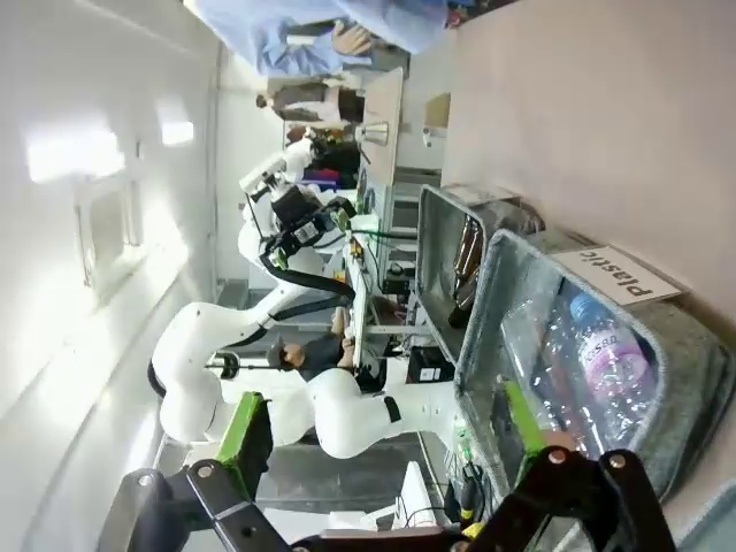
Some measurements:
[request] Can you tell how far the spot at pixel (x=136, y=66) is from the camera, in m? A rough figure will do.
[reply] It's roughly 2.74 m from the lens.
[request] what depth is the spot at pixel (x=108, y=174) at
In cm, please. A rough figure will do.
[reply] Somewhere near 257 cm.
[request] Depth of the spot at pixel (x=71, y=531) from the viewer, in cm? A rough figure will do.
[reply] Close to 182 cm.
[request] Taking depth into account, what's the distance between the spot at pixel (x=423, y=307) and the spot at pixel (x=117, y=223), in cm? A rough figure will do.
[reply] roughly 298 cm
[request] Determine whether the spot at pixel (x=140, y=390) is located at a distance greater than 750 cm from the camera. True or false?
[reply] false
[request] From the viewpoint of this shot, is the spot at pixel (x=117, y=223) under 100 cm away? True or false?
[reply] false
